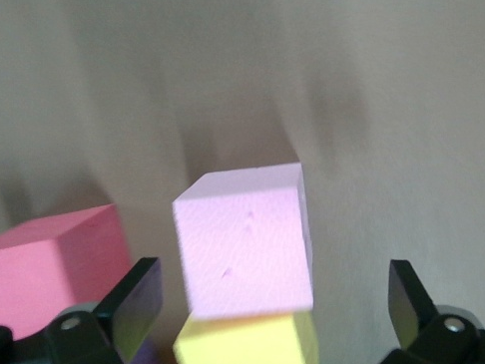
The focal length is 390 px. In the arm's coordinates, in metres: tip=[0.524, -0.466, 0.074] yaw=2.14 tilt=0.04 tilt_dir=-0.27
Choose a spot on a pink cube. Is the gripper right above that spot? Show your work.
Pink cube: pixel (244, 237)
Spot straight below the gripper: (275, 281)
Gap right in the image ~ -0.013 m
Gap up in the image ~ 0.019 m
Image right, in the arm's axes = (cos(yaw), sin(yaw)) = (cos(2.14), sin(2.14)) = (-0.539, 0.842)
Image up, in the arm's axes = (-sin(yaw), cos(yaw)) = (-0.842, -0.539)
Move = gap right * image right + gap up * image up = -0.013 * (-0.539, 0.842) + 0.019 * (-0.842, -0.539) = (-0.009, -0.021) m
Target = tip + move = (0.524, -0.466) + (-0.009, -0.021) = (0.515, -0.487) m
Length of the move = sqrt((-0.009)**2 + (-0.021)**2) = 0.023 m
Lined up (within 0.02 m)? 0.023 >= 0.02, so no
